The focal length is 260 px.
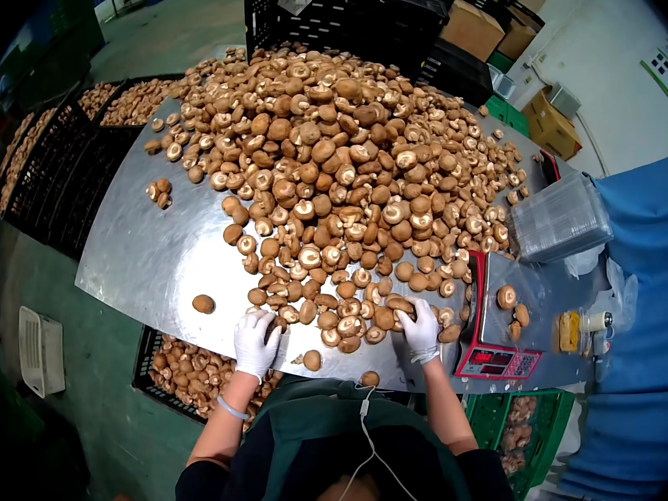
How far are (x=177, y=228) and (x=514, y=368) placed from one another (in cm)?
96.5

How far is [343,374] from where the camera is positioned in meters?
0.518

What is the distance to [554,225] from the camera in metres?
0.503

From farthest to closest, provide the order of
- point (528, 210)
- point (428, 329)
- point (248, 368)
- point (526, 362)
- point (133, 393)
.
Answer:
1. point (133, 393)
2. point (528, 210)
3. point (526, 362)
4. point (428, 329)
5. point (248, 368)

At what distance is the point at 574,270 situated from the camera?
0.726 m

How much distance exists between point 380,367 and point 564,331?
73.3 cm

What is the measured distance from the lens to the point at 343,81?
18.78 inches

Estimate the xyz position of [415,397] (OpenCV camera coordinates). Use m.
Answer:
(0.186, 0.338, 0.500)

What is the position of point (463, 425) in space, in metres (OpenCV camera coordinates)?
(0.236, 0.321, 0.346)

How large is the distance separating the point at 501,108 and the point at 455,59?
2.449 ft

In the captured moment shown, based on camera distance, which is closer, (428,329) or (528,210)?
(428,329)

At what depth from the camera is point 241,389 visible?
1.302 feet

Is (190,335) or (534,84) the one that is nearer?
(190,335)

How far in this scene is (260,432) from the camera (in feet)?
0.815

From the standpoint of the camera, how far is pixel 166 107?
0.645m

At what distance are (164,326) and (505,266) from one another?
0.848 m

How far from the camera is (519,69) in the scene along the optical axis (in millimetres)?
1469

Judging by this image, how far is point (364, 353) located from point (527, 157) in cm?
114.8

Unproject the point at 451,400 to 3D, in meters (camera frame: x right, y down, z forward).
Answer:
(0.216, 0.278, 0.380)

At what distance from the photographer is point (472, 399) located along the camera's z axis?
0.748 m

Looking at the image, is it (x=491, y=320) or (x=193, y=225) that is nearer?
(x=491, y=320)

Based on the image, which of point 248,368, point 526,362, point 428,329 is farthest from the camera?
point 526,362

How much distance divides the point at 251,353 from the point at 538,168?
4.449 ft
